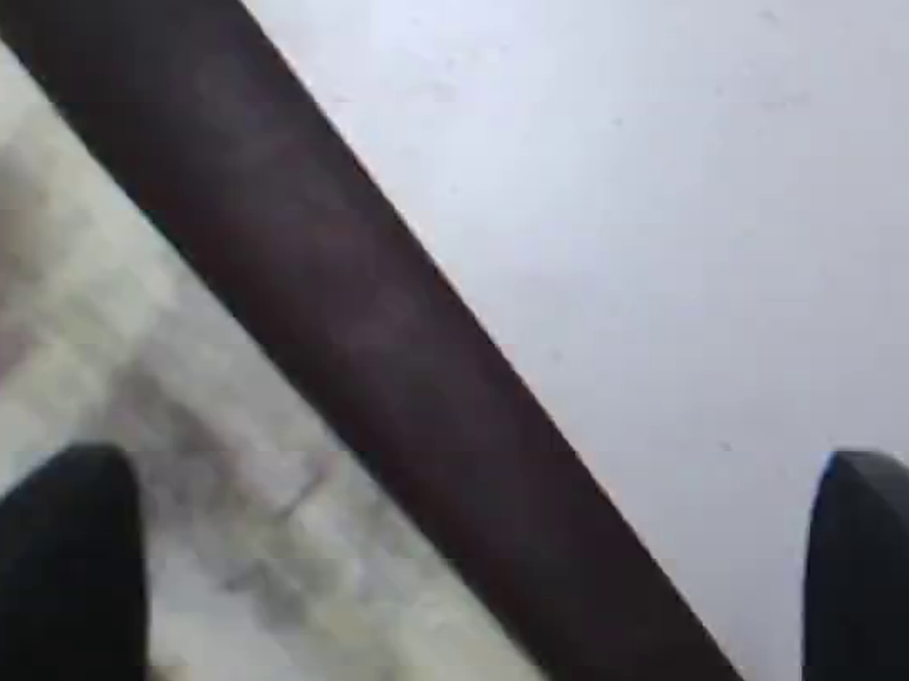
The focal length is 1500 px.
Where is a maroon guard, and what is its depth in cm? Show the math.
Pixel: (228, 178)
Opposite edges: (235, 315), (383, 195)
Size in the image = √((383 - 235)² + (315 - 195)²) = 191 px
Real size ≈ 2.4 cm
Distance = focal length × real size / size in the image = 1500 × 2.4 / 191 = 18.8 cm
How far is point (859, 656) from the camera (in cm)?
10.6
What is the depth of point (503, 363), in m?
0.186
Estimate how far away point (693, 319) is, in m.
0.188
